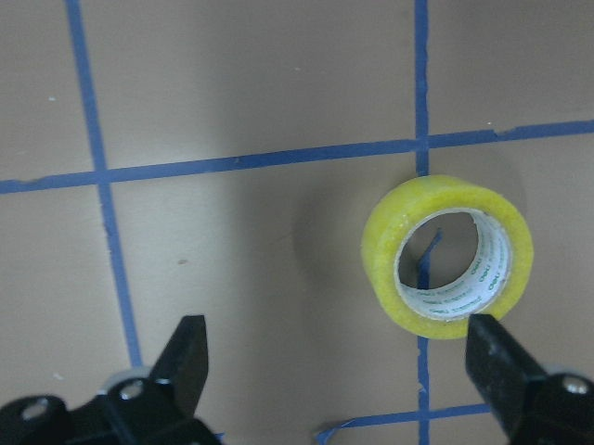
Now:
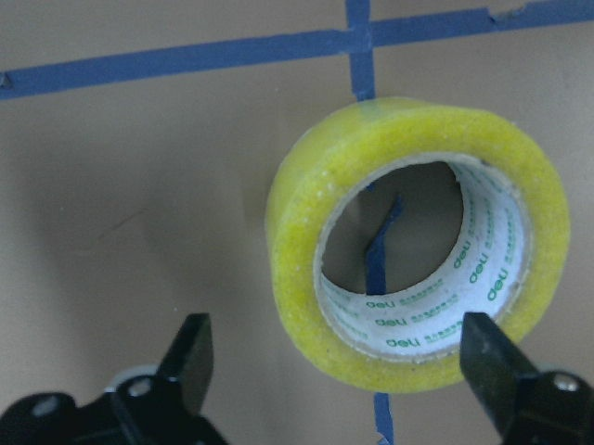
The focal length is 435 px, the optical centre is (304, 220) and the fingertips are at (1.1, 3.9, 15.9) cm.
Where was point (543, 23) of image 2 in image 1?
[525, 137]
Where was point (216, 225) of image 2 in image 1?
[334, 241]
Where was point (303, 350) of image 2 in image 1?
[386, 308]
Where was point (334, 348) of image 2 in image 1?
[402, 308]
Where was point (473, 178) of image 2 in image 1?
[482, 221]
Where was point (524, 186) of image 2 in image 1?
[507, 226]
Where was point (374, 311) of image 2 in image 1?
[422, 296]
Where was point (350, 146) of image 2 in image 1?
[417, 202]
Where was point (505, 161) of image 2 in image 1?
[496, 213]
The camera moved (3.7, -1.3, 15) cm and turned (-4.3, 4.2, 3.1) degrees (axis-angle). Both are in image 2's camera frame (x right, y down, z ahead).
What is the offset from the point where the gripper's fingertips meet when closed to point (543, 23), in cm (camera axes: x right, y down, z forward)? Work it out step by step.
In image 1: (525, 137)
Lens distortion: small
Corrected for the turn = (525, 137) rotated by (4.3, -4.2, -3.1) degrees = (484, 95)
Shift in y = 95 − 23 = 72 px
Pixels from centre = 95 − 220 = -125 px
Depth = (focal length × move down − pixels from centre × move ahead) ÷ shift = (435 × (-1.3) − (-125) × 15) ÷ 72 = (-565.5 − (-1875)) ÷ 72 = 1309.5 ÷ 72 = 18.2 cm
Right of the camera = (x − centre x) × depth ÷ focal length = (543 − 304) × 18.2 ÷ 435 = 10.0 cm
Down from the camera = (y − centre y) × depth ÷ focal length = (23 − 220) × 18.2 ÷ 435 = -8.2 cm
Offset = (right, down, depth) − fingertips = (10.0, -8.2, 18.2) − (1.1, 3.9, 15.9) = (8.9, -12.1, 2.3) cm
Is that point where the fingertips would close? no
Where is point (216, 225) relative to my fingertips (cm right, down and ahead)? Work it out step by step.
In image 1: (334, 241)
Lens distortion: small
Corrected for the turn = (334, 241) rotated by (4.3, -4.2, -3.1) degrees = (302, 208)
Shift in x = 302 − 216 = 86 px
Pixels from centre = 302 − 304 = -2 px
Depth = (focal length × move right − pixels from centre × move ahead) ÷ shift = (435 × 3.7 − (-2) × 15) ÷ 86 = (1609.5 − (-30)) ÷ 86 = 1639.5 ÷ 86 = 19.1 cm
Right of the camera = (x − centre x) × depth ÷ focal length = (216 − 304) × 19.1 ÷ 435 = -3.9 cm
Down from the camera = (y − centre y) × depth ÷ focal length = (225 − 220) × 19.1 ÷ 435 = 0.2 cm
Offset = (right, down, depth) − fingertips = (-3.9, 0.2, 19.1) − (1.1, 3.9, 15.9) = (-5.0, -3.7, 3.2) cm
Is that point where the fingertips would close? no
